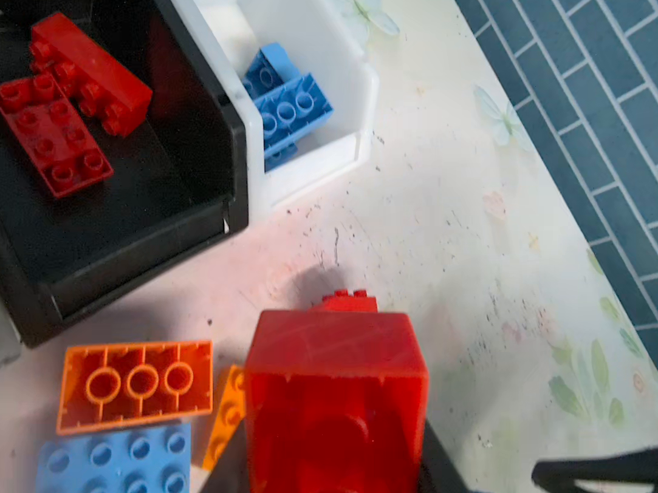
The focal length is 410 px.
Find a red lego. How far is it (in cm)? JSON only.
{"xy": [47, 125], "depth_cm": 21.8}
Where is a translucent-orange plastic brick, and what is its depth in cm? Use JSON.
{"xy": [127, 384], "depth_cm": 18.4}
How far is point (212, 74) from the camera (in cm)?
21.6
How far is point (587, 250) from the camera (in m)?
0.534
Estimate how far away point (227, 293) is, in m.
0.259
